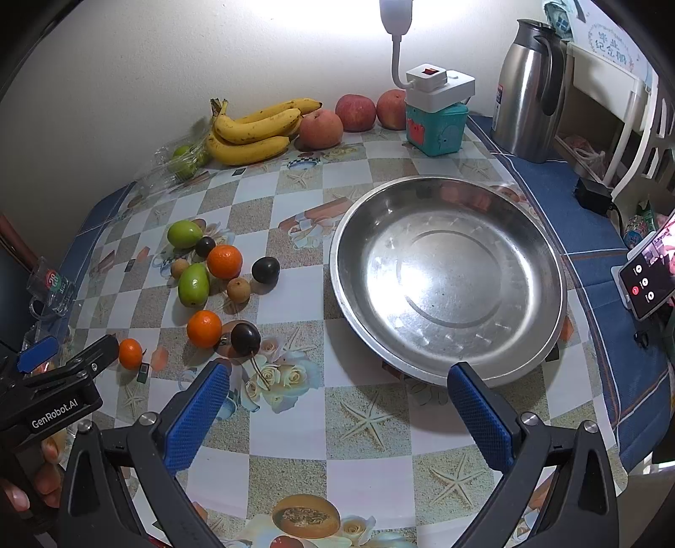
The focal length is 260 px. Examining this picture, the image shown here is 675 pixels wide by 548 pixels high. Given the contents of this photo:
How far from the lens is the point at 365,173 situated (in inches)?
12.93

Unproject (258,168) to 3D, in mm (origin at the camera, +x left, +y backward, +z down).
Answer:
(126, -375, -198)

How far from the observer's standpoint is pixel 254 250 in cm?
28.9

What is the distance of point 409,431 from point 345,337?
0.096 meters

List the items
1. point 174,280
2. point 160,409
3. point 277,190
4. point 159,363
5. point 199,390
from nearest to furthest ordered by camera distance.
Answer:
point 199,390
point 160,409
point 159,363
point 174,280
point 277,190

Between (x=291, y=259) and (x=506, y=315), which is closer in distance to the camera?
(x=506, y=315)

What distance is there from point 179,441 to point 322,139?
0.410 metres

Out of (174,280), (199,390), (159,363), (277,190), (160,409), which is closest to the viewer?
(199,390)

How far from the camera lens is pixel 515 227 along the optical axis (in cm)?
23.4

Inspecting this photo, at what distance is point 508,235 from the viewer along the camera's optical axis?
242 mm

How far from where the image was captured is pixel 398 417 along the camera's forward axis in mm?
181

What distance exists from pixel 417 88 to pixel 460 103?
88 millimetres

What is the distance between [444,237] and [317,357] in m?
0.182

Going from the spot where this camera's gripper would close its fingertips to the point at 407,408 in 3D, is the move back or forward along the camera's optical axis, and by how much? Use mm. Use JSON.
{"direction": "forward", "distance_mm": 54}

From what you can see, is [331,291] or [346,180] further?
[346,180]

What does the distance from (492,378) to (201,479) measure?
260 mm

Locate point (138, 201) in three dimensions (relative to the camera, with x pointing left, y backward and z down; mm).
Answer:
(441, -428, -197)

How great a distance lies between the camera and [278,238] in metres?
0.291

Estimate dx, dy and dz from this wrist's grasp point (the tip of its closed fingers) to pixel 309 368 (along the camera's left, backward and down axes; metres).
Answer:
(0.023, -0.082, 0.030)

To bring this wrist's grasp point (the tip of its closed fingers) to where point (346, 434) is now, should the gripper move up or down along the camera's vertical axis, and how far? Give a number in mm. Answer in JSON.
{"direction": "down", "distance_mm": 76}

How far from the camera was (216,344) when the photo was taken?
0.234 metres

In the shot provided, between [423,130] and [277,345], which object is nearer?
[277,345]

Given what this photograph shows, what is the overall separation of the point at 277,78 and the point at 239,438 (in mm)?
573

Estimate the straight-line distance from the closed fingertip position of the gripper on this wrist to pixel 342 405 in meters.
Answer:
0.084

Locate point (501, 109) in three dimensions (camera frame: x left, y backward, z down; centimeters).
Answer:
(-28.8, -29.8, -31.4)

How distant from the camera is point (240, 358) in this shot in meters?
0.223

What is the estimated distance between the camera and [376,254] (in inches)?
10.16
